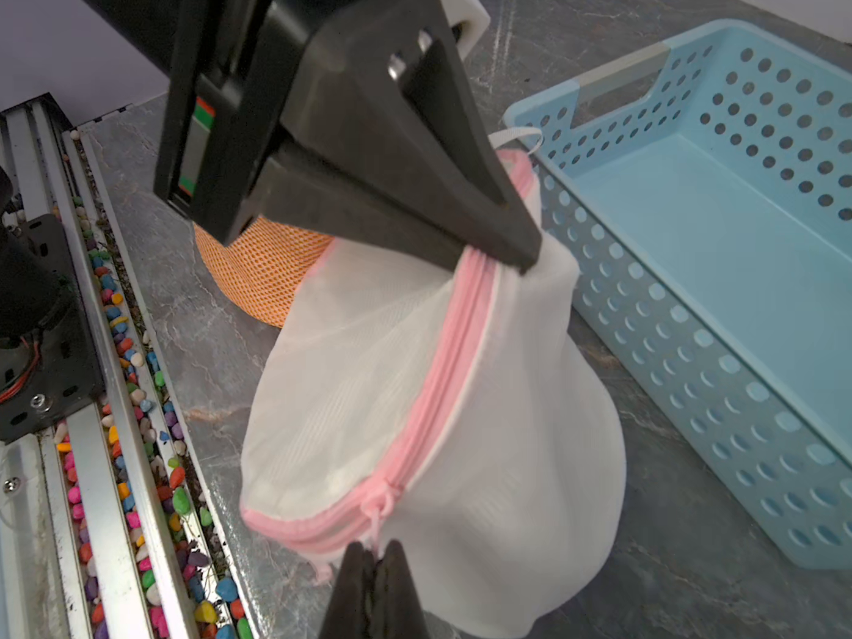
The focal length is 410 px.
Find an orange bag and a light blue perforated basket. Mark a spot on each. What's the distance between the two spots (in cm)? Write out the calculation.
Orange bag: at (256, 282), depth ≈ 23.8 cm
Light blue perforated basket: at (749, 203), depth ≈ 32.2 cm
Difference in the image plane ≈ 37.0 cm
Depth difference = 32.2 − 23.8 = 8.4 cm
Straight-line distance = √(difference in the image plane² + depth difference²) = √(37.0² + 8.4²) = 37.9 cm
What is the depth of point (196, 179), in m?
0.101
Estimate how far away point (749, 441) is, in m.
0.201
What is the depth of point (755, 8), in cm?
45.4
